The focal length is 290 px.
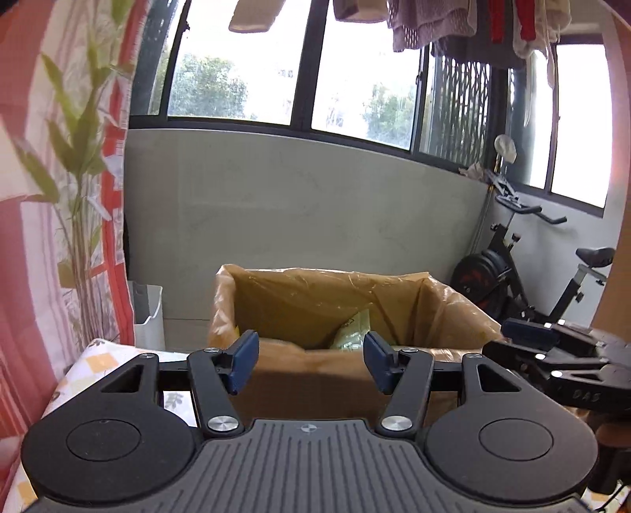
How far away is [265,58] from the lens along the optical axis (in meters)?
1.265

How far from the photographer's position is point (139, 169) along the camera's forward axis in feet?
3.803

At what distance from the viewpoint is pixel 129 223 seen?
1.217 meters

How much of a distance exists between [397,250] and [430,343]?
1390 millimetres

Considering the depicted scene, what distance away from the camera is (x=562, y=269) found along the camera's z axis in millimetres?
1200

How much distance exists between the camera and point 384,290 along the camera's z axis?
416mm

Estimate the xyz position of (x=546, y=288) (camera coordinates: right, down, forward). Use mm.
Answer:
(1371, 122, 1298)

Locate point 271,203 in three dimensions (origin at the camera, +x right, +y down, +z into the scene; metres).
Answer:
(-0.187, -0.308, 1.410)

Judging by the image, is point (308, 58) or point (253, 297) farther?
point (308, 58)

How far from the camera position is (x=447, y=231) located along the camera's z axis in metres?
1.771

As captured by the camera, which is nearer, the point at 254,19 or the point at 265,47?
the point at 254,19

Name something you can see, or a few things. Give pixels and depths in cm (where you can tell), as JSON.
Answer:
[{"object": "yellow-and-white checked cloth", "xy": [99, 355], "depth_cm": 43.4}, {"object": "white bin", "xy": [152, 317]}, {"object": "pale green snack pack", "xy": [353, 332], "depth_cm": 37.9}, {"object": "cardboard box", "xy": [300, 371], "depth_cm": 20.1}, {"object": "exercise bike", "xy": [483, 279], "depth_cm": 152.1}]

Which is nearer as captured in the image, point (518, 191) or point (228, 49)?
point (228, 49)

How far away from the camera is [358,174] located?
1485 millimetres

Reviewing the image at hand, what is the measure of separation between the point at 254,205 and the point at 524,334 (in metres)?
1.312

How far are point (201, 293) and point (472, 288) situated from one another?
1.557m

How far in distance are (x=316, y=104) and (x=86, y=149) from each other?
1299 mm

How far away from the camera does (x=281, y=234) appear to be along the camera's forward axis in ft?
4.860
